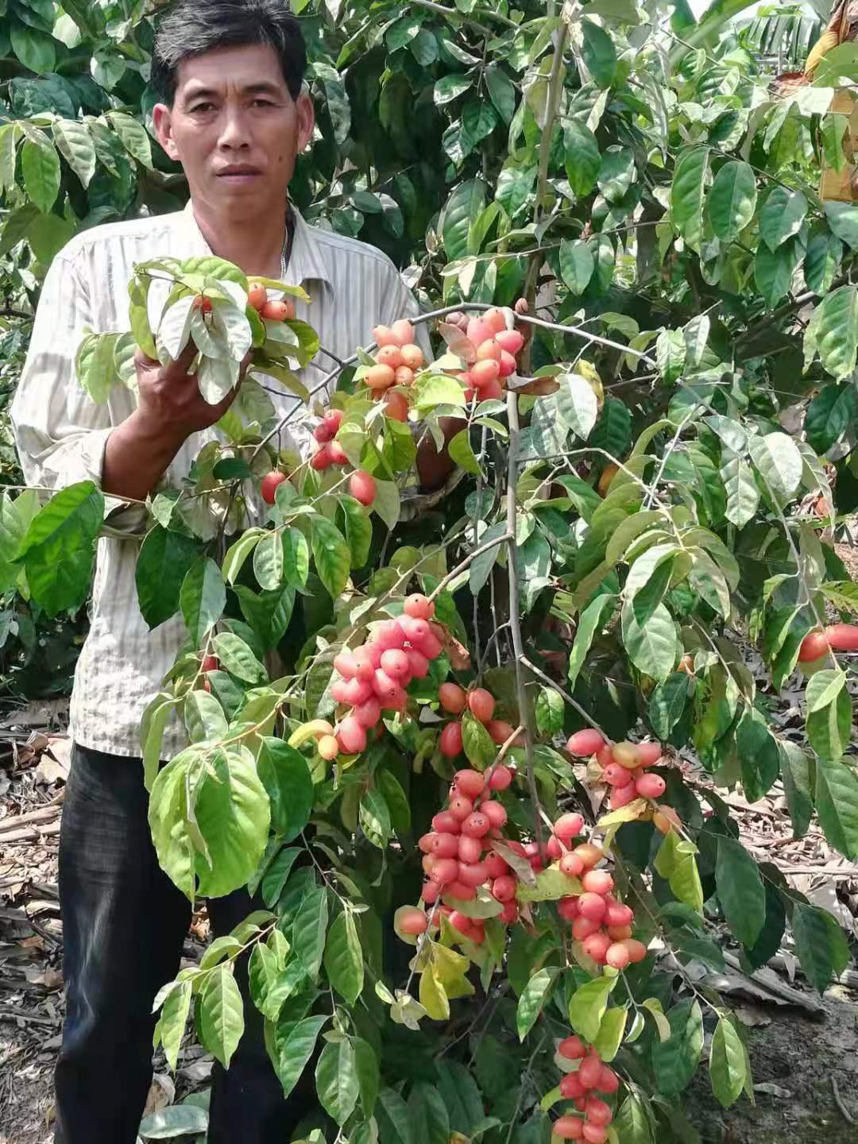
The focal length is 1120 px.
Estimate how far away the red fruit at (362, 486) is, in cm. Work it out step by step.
Endpoints: (362, 471), (363, 506)
True size ≈ 3.2 cm
Size in the image = √((363 - 362)² + (506 - 471)²) = 35 px
Distance from the camera = focal length · true size / size in the image = 1120 · 3.2 / 35 = 102.4 cm
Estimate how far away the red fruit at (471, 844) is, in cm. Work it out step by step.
Endpoints: (470, 819), (461, 863)
True size ≈ 3.7 cm
Size in the image = √((470 - 461)² + (863 - 819)²) = 45 px
Distance from the camera = focal length · true size / size in the image = 1120 · 3.7 / 45 = 92.1 cm
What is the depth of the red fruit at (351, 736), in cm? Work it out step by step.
Endpoints: (350, 713), (350, 755)
True size ≈ 3.5 cm
Size in the image = 755 - 713 = 42 px
Distance from the camera = focal length · true size / size in the image = 1120 · 3.5 / 42 = 93.3 cm
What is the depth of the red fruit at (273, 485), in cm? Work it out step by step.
Endpoints: (280, 471), (264, 501)
True size ≈ 3.5 cm
Size in the image = √((280 - 264)² + (501 - 471)²) = 34 px
Distance from the camera = focal length · true size / size in the image = 1120 · 3.5 / 34 = 115.3 cm
